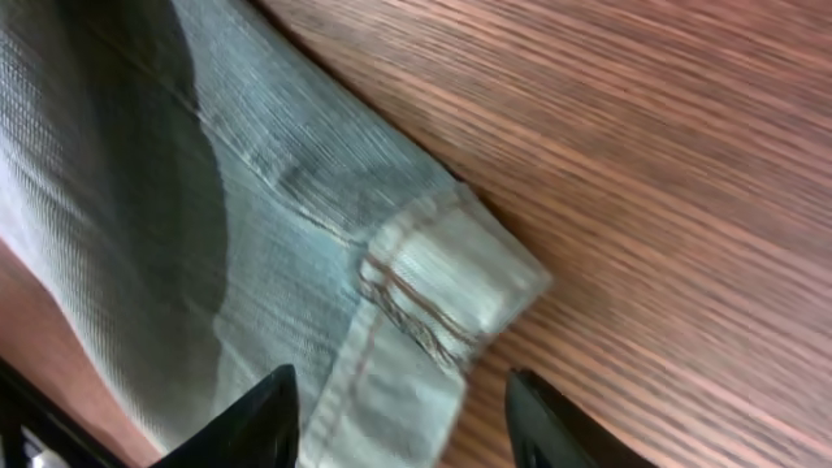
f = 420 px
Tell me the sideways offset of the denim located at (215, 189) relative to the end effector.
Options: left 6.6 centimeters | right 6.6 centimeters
left 6.6 centimeters
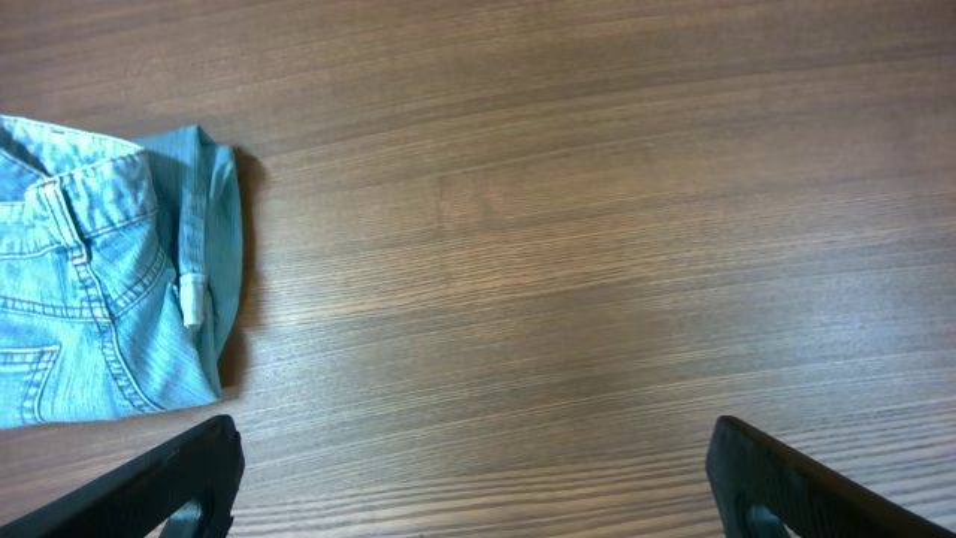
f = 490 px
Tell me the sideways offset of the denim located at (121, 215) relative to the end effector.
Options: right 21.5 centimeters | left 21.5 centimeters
left 21.5 centimeters
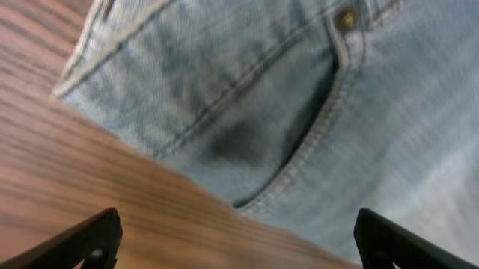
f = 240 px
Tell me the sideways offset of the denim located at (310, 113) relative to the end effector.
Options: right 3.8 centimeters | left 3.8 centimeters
right 3.8 centimeters
